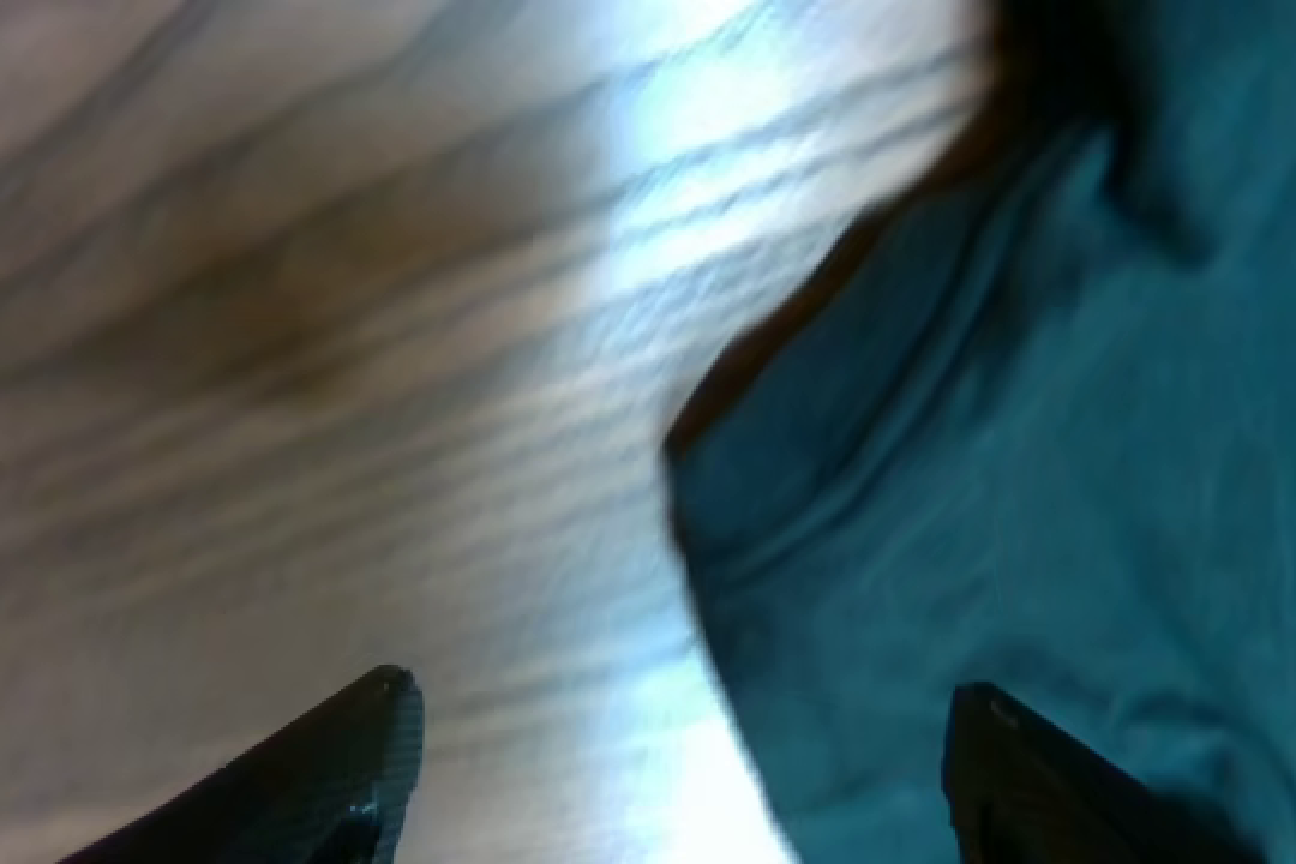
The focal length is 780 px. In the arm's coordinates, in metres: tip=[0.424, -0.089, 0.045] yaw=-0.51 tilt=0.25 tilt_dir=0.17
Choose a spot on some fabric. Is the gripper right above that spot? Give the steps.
Fabric: at (1066, 483)
Going straight down, the gripper lands at: (626, 530)
Gap right in the picture ≈ 0.092 m
Gap up in the picture ≈ 0.003 m
Picture right, in the arm's axes = (cos(yaw), sin(yaw)) = (cos(-0.51), sin(-0.51)) = (0.873, -0.488)
Picture up, in the arm's axes = (-sin(yaw), cos(yaw)) = (0.488, 0.873)
Move = gap right * picture right + gap up * picture up = 0.092 * (0.873, -0.488) + 0.003 * (0.488, 0.873) = (0.082, -0.042) m
Target = tip + move = (0.424, -0.089) + (0.082, -0.042) = (0.506, -0.131) m
Distance to move = sqrt(0.082^2 + (-0.042)^2) = 0.092 m
Lined up (within 0.02 m)? 0.092 >= 0.02, so no
